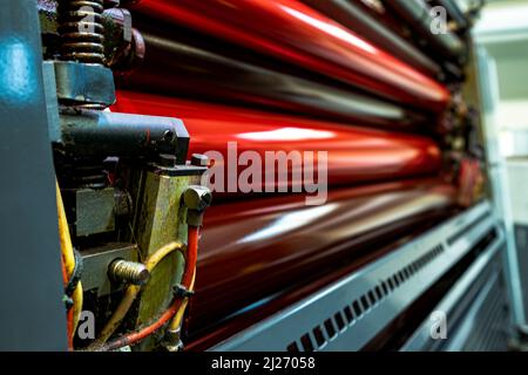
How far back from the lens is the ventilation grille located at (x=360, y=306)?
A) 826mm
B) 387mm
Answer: A
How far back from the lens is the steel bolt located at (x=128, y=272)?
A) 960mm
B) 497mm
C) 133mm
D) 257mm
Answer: B
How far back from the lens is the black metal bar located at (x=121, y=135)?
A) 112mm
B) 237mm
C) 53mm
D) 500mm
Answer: D
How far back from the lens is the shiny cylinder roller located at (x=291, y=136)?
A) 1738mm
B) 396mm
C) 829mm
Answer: C
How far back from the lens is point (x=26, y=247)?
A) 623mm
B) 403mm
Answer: B
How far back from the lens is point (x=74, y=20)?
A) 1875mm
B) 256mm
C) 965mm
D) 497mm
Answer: D
